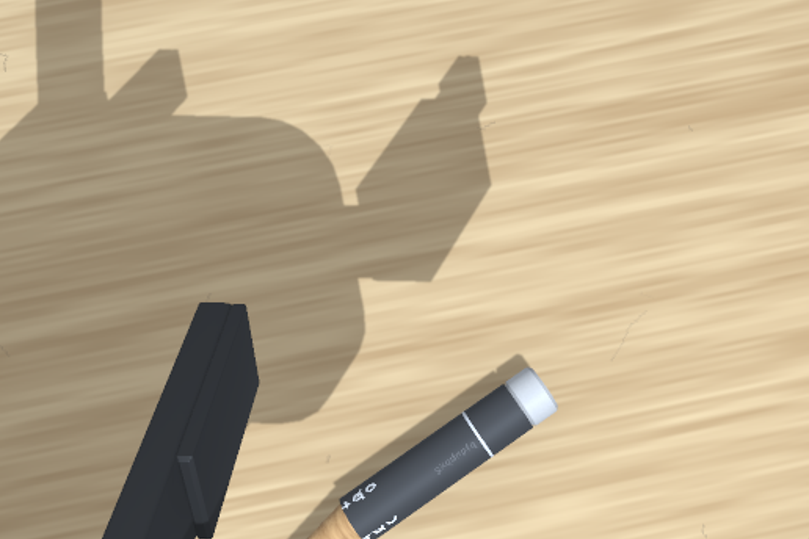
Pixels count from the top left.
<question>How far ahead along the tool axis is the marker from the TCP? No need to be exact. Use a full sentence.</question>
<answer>For the fingertips to be even with the marker, the arm must advance 4 inches.</answer>
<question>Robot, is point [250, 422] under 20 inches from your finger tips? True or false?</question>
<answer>True.</answer>
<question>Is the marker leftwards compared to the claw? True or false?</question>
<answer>True.</answer>
